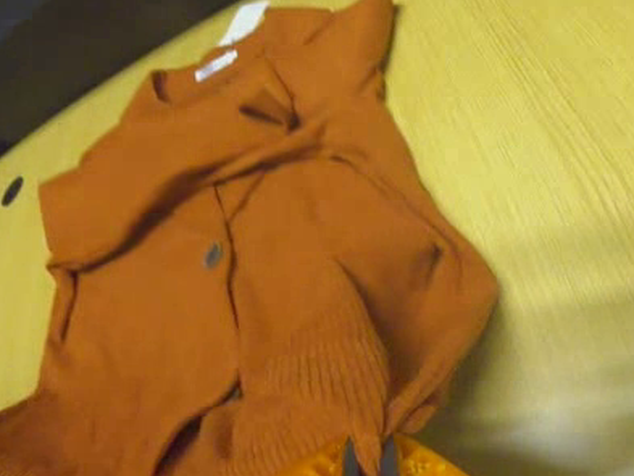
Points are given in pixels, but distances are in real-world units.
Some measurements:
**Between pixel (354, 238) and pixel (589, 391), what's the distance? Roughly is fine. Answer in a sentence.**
Pixel (589, 391) lies at a distance from pixel (354, 238) of about 7 in.

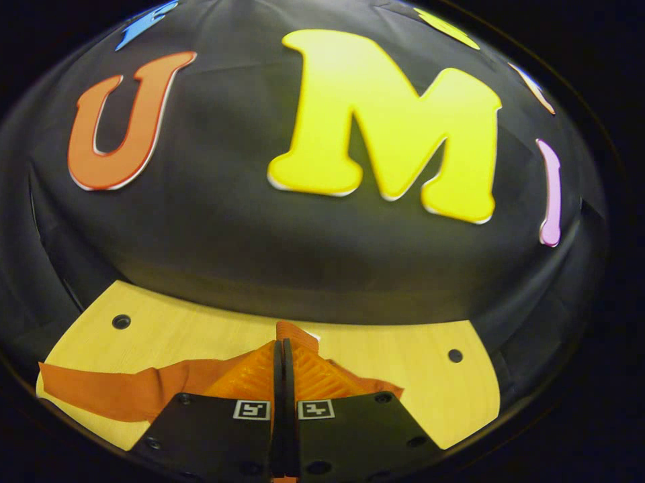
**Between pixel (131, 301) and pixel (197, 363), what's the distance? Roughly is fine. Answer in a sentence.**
Pixel (197, 363) lies at a distance from pixel (131, 301) of about 11 in.

